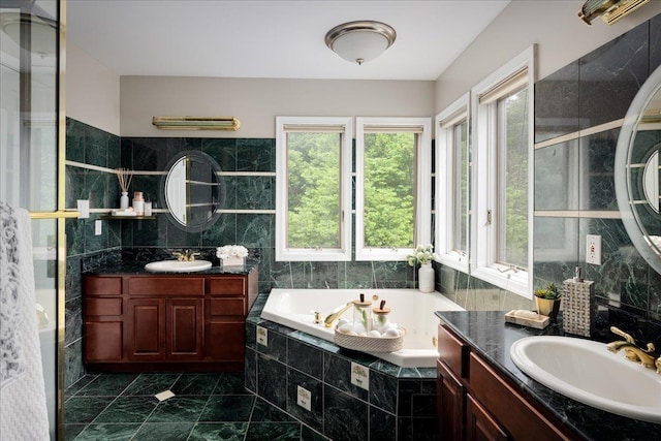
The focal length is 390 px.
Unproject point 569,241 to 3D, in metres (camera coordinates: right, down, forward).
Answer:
(1.09, 0.09, 1.77)

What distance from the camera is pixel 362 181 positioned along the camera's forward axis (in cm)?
362

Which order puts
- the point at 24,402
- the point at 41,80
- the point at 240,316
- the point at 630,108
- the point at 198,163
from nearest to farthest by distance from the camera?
the point at 24,402 < the point at 41,80 < the point at 630,108 < the point at 240,316 < the point at 198,163

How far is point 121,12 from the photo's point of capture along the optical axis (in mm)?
2463

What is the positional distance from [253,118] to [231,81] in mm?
395

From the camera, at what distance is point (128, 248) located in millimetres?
3615

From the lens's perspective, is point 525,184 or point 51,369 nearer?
point 51,369

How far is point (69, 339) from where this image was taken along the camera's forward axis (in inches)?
113

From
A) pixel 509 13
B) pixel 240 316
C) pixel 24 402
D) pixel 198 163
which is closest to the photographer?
pixel 24 402

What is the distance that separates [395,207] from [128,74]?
2768mm

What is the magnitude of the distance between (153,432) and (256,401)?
659mm

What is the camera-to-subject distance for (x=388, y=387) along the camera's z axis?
76.6 inches

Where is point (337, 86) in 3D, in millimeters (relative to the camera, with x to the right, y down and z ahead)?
(63, -1258, 3639)

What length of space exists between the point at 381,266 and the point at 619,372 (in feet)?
8.28

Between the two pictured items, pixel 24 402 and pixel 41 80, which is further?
pixel 41 80

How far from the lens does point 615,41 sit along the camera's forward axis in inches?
59.3

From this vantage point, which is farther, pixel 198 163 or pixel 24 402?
pixel 198 163

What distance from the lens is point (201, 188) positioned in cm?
364

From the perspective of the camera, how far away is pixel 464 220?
3219 millimetres

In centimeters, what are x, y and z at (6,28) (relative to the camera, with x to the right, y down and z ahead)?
(-71, -42, 85)

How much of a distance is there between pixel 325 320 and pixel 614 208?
5.48 ft

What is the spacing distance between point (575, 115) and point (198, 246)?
3.08m

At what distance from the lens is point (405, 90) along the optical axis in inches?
144
